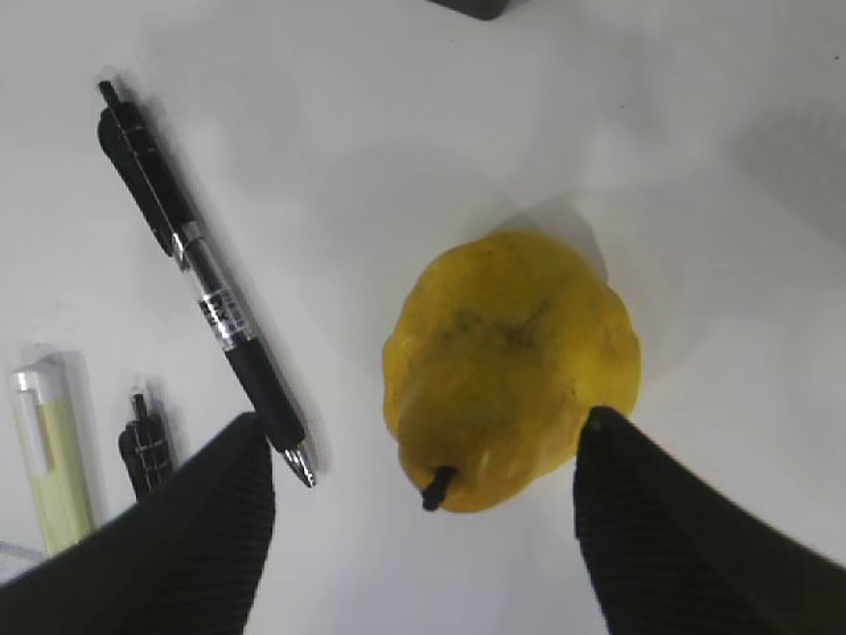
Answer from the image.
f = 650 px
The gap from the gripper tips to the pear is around 4 centimetres.
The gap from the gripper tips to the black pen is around 12 centimetres.
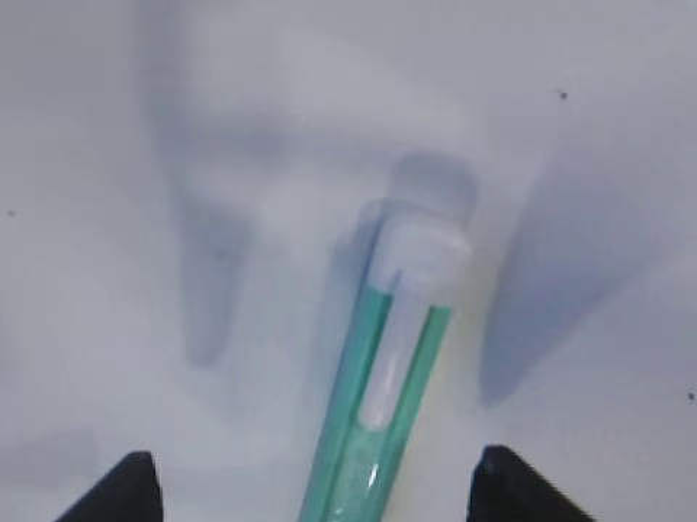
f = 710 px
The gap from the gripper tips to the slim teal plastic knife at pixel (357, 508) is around 2 centimetres.
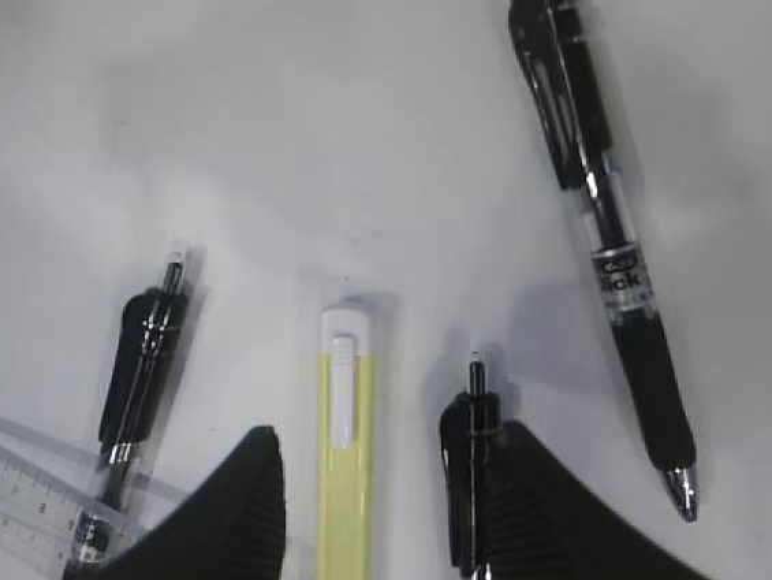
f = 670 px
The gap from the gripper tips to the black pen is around 7 centimetres.
